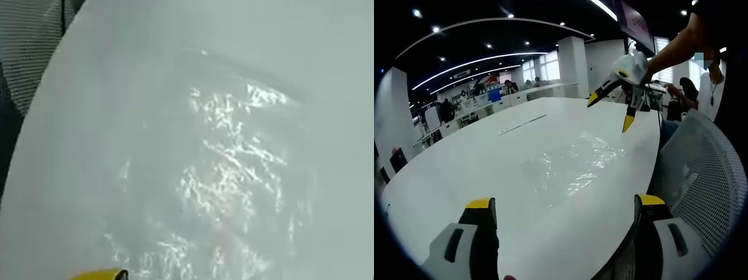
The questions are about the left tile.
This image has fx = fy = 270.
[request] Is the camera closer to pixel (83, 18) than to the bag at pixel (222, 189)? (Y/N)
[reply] N
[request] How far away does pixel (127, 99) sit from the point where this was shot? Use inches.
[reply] 10 in
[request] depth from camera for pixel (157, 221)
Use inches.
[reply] 8 in
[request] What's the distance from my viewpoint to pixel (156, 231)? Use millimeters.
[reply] 197 mm
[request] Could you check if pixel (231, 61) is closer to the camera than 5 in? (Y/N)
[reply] N
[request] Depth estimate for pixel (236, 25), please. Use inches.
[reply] 14 in
